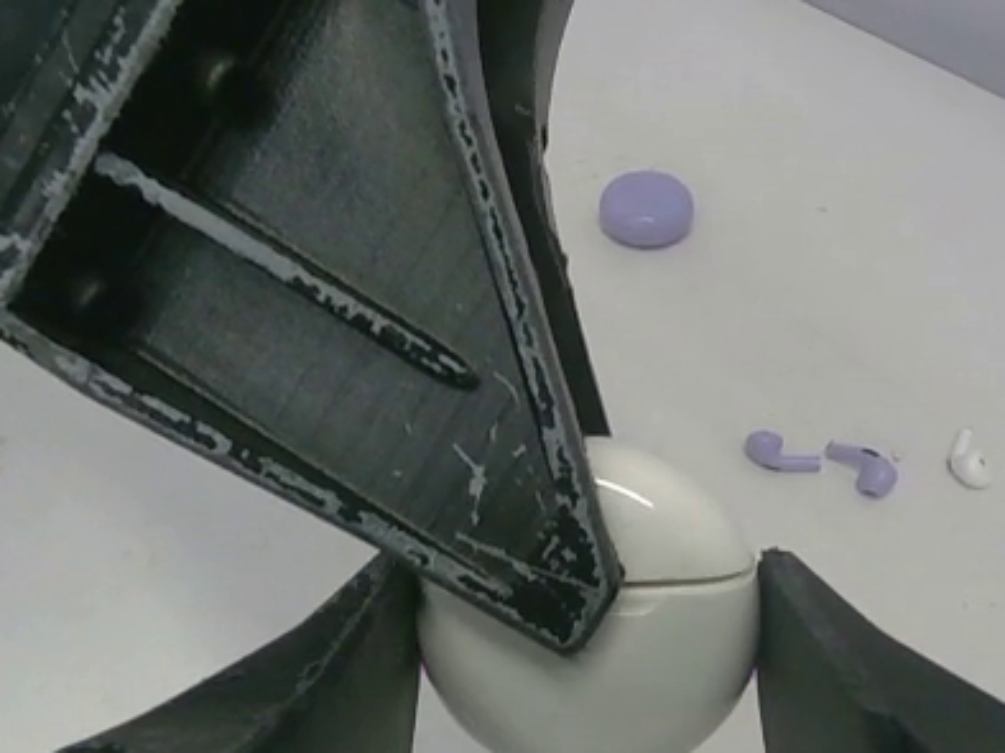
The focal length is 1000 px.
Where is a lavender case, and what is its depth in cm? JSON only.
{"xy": [646, 208], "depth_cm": 51.2}
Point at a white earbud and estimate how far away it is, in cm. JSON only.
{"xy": [968, 455], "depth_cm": 42.8}
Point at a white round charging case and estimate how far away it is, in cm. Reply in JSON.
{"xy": [638, 670], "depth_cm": 13.1}
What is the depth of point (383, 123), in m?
0.119
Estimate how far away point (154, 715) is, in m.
0.088
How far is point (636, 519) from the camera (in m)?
0.131
